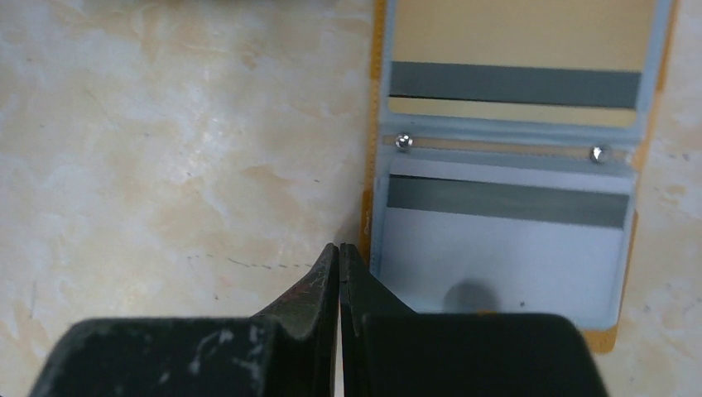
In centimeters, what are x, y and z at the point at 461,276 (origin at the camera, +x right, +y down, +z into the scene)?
(4.4, 3.1, 14.4)

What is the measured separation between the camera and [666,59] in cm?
12.8

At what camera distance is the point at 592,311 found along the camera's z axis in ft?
0.47

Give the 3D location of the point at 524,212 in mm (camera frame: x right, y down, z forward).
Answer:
(67, 5, 138)

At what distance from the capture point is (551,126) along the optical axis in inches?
5.31

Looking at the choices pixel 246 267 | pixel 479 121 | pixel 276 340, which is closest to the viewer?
pixel 276 340

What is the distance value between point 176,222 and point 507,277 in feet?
0.47

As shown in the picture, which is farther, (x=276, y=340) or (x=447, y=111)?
(x=447, y=111)

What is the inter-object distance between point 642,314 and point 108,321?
180 millimetres

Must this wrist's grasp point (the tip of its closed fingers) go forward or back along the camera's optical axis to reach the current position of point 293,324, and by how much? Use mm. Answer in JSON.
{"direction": "back", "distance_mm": 78}

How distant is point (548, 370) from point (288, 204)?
0.427ft

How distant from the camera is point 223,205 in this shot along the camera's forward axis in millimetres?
156

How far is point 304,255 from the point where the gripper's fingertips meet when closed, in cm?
1.8

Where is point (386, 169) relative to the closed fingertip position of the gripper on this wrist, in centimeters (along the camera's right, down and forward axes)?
(1.8, -3.3, -0.4)

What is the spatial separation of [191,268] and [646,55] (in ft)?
0.66

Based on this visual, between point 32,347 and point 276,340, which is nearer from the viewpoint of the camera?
point 276,340

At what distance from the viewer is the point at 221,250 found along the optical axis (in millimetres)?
159

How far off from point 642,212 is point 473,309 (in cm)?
7.5

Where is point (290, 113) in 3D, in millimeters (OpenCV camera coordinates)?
(-25, -36, 147)

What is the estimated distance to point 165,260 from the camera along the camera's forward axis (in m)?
0.16

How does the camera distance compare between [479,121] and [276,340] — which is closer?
[276,340]

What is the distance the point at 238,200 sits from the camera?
15.5cm

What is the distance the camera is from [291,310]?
0.262 ft

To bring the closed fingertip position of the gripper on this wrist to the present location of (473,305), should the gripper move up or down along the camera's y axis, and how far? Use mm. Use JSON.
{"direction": "down", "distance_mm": 22}

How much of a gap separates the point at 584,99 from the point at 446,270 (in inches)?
3.26

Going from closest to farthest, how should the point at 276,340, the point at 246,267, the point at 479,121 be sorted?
1. the point at 276,340
2. the point at 479,121
3. the point at 246,267

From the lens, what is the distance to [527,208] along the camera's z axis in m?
0.14
